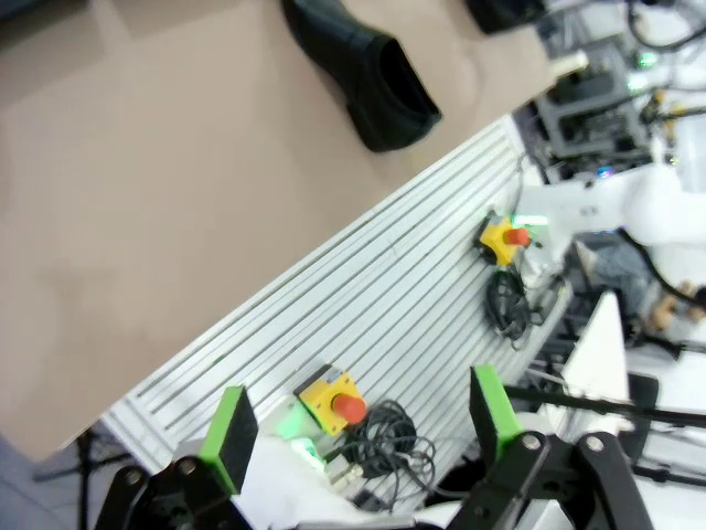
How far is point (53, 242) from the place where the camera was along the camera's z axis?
29.3cm

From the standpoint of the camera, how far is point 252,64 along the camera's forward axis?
40.2 centimetres

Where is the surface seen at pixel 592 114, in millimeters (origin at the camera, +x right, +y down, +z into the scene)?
(1720, -1131, 2372)

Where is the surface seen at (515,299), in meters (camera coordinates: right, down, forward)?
(0.372, 0.065, 0.871)

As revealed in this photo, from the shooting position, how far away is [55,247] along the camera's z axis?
0.966 ft

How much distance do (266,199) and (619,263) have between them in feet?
8.845

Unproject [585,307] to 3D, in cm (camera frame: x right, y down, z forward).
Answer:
(183.2, 28.4, 280.6)

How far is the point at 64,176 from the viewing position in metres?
0.296

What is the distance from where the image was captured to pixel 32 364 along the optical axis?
27.9 cm

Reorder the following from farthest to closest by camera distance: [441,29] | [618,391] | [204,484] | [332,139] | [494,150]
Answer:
[618,391]
[494,150]
[441,29]
[332,139]
[204,484]

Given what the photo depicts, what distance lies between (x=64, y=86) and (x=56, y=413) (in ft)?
1.032

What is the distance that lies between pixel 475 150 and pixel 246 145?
597 millimetres

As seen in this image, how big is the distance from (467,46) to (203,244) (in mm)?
569

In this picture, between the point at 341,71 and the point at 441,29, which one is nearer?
the point at 341,71

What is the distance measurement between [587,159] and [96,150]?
3.218 metres

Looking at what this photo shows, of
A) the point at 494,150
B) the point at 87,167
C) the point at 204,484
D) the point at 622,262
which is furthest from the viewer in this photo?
the point at 622,262

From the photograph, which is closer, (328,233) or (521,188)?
(328,233)

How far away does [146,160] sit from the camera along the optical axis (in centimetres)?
34.3

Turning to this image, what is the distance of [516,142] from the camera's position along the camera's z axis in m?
0.934

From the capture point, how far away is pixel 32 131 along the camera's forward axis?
0.272m

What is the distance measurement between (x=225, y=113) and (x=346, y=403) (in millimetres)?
403

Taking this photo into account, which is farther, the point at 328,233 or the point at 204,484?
the point at 328,233

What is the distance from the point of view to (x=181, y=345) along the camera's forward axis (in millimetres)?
369
